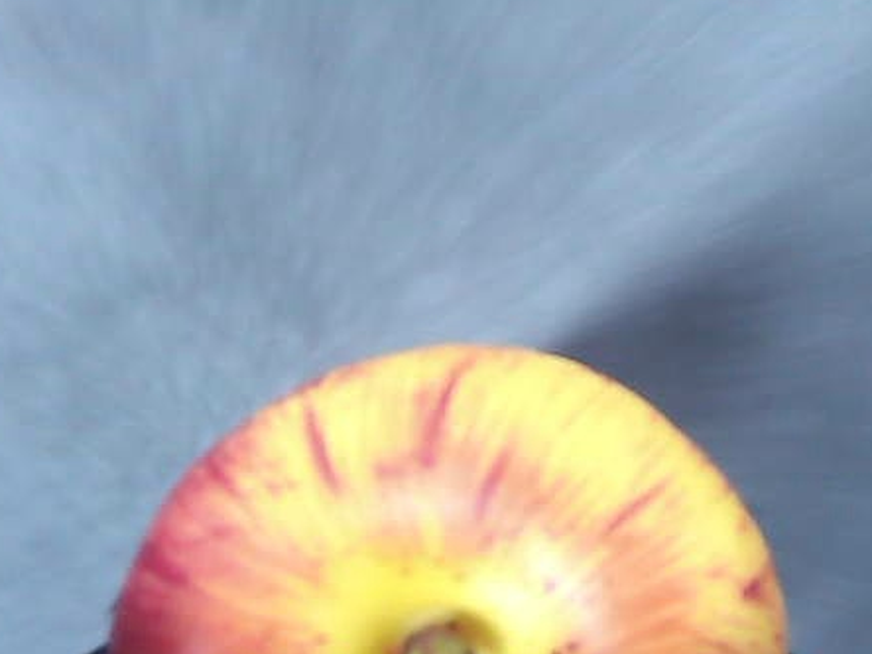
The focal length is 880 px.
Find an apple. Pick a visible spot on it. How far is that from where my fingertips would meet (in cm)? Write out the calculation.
Where the fingertips would meet: pixel (459, 609), depth ≈ 13.4 cm
Apple: pixel (455, 597), depth ≈ 8.6 cm
Ahead = object depth - fingertip depth = 8.6 - 13.4 = -4.8 cm
Right of the fingertips ≈ 0.0 cm
Down from the fingertips ≈ -1.0 cm
Total distance = √(ahead² + right² + down²) = √((-4.8)² + 0.0² + (-1.0)²) = 4.9 cm
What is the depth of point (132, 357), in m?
0.178
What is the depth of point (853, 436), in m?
0.169
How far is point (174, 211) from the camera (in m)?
0.177
